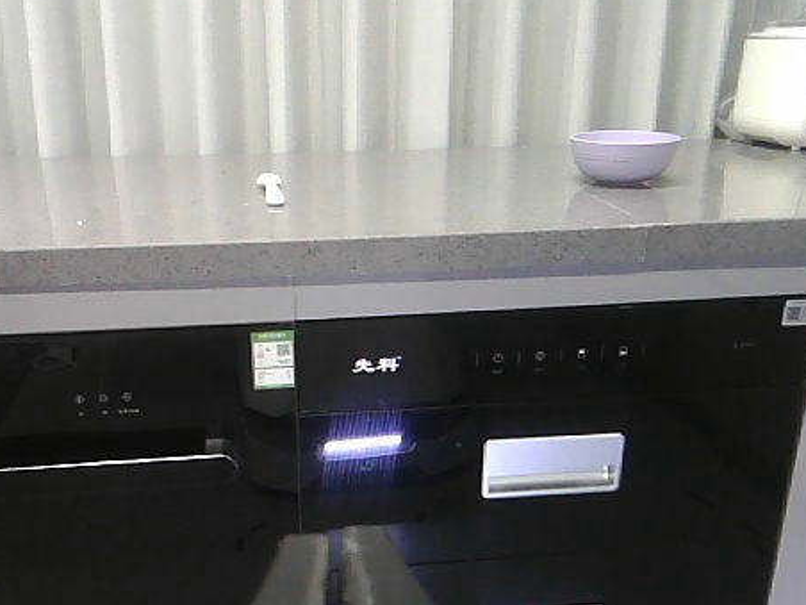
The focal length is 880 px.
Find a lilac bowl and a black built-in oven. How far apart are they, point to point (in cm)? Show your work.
Lilac bowl: at (616, 156), depth ≈ 108.4 cm
Black built-in oven: at (575, 472), depth ≈ 103.6 cm
Difference in the image plane ≈ 38.6 cm
Depth difference = 108.4 - 103.6 = 4.8 cm
Distance = sqrt(difference in the image plane^2 + depth difference^2) = sqrt(38.6^2 + 4.8^2) = 38.9 cm
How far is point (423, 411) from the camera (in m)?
0.986
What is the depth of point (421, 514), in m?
1.035
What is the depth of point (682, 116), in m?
1.579
